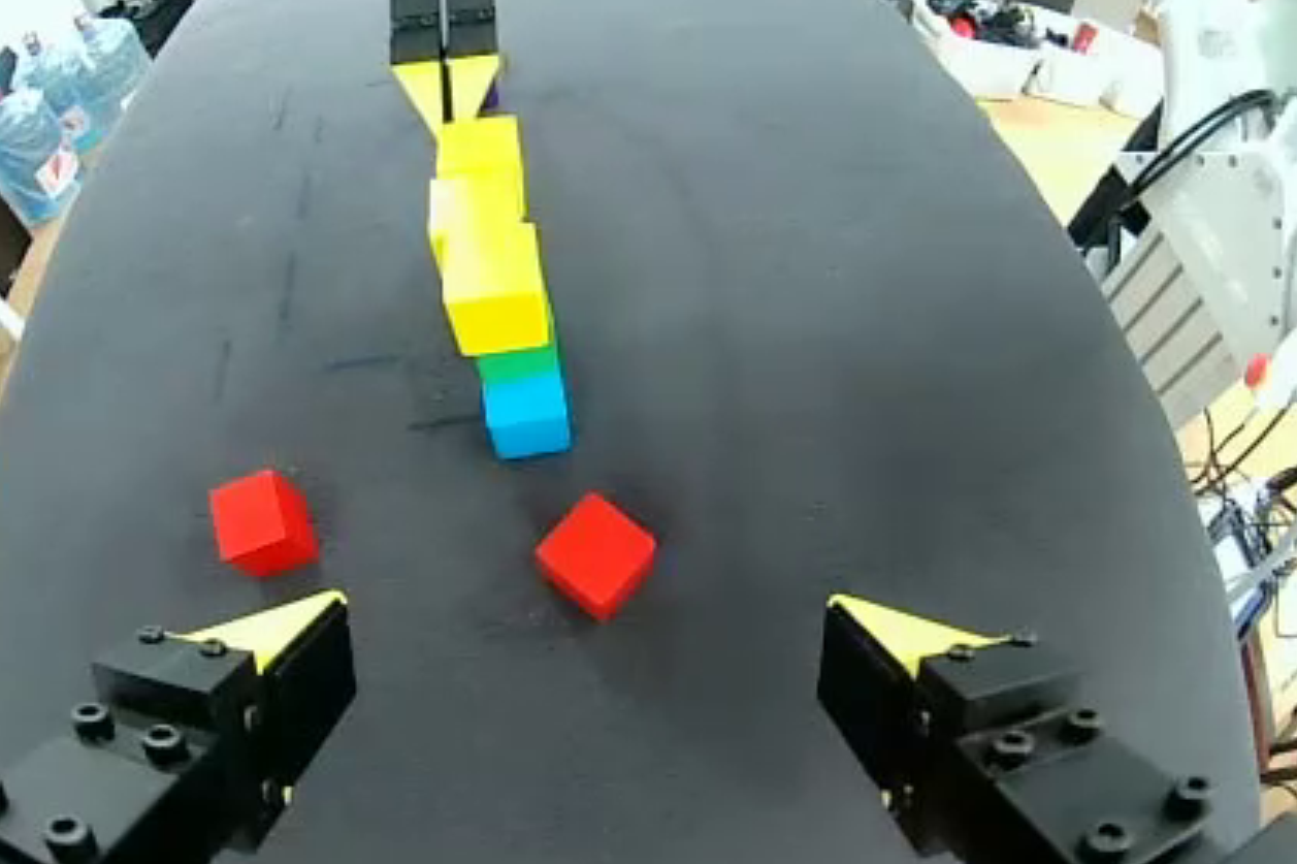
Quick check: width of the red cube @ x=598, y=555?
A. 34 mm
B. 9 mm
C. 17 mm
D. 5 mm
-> A.
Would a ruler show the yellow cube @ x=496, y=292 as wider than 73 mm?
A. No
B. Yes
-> A.
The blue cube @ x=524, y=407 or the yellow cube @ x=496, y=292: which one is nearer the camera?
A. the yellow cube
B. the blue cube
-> A.
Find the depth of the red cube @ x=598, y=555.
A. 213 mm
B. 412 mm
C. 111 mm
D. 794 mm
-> A.
